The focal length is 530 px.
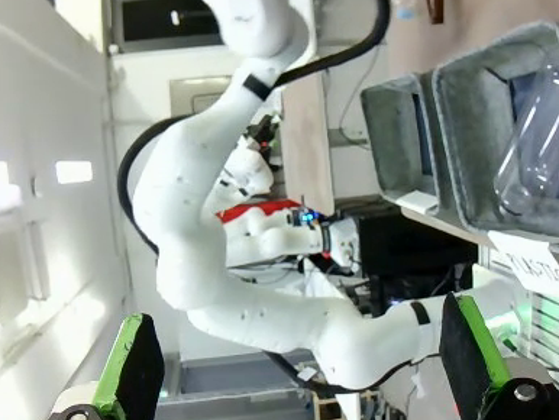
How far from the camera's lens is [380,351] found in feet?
2.560

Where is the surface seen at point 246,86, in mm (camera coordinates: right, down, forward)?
(-44, -167, 700)

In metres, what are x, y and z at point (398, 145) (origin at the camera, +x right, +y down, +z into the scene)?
(0.211, -0.113, 0.914)

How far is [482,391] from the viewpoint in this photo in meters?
0.108

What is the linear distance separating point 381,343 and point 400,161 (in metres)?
0.325

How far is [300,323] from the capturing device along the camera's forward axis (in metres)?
0.801

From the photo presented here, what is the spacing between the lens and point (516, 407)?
90 millimetres

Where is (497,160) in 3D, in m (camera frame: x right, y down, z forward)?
(0.281, -0.063, 0.641)

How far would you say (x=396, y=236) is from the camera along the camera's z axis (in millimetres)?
1671

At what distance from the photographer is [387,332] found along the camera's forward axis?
2.603 ft

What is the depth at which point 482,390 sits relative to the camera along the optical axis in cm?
10.8

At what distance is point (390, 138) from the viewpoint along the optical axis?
91.3 centimetres

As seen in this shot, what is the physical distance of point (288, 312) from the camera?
2.621 ft
